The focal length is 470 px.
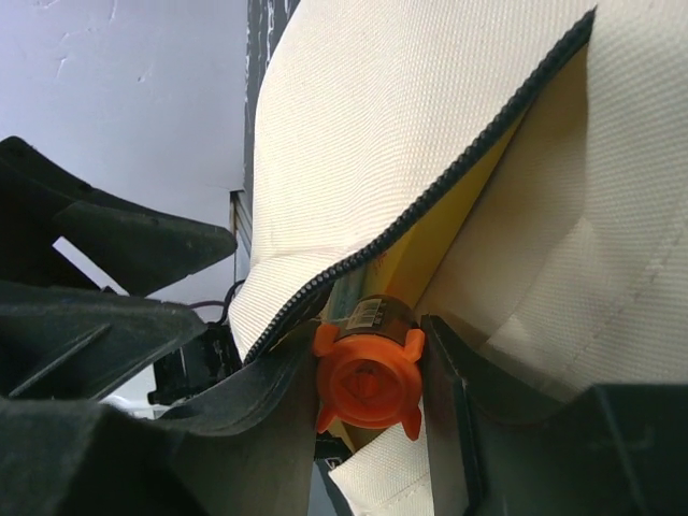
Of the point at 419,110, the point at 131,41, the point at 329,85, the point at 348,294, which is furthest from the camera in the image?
the point at 131,41

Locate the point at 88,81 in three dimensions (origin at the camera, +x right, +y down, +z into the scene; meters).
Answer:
(-0.310, -0.216, 0.591)

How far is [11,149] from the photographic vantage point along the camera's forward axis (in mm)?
234

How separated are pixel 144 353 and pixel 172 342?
1.4 centimetres

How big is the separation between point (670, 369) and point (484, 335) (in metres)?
0.059

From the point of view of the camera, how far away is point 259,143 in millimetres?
159

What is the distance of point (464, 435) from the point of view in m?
0.073

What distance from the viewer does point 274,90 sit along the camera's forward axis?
0.152 m

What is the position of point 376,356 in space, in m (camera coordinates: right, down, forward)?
(0.008, 0.024, 0.115)

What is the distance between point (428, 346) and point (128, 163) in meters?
0.654

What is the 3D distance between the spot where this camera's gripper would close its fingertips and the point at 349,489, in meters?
0.070

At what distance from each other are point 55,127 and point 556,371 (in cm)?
67.9

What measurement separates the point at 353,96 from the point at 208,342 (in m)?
0.425

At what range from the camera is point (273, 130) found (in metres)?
0.151

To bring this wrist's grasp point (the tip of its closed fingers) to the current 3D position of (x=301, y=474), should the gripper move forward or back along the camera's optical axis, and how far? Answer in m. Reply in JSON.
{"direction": "back", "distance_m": 0.048}

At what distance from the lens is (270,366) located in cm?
10.0

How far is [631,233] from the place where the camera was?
0.261 feet

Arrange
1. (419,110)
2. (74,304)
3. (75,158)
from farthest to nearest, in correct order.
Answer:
(75,158) > (74,304) > (419,110)

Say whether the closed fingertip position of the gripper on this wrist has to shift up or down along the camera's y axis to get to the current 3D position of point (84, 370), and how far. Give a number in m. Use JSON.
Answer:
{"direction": "down", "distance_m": 0.028}

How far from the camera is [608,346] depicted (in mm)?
90

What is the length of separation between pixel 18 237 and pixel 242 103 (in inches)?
18.90

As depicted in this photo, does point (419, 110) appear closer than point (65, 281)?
Yes

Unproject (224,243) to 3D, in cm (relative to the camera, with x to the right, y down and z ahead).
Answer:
(-6.0, -0.7, 24.2)

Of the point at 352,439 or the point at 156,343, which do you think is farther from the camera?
the point at 156,343

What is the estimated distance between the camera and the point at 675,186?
0.068 m

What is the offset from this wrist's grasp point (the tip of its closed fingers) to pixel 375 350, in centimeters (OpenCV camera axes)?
(0.4, 0.4, -3.5)

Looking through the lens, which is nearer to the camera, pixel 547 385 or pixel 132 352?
pixel 547 385
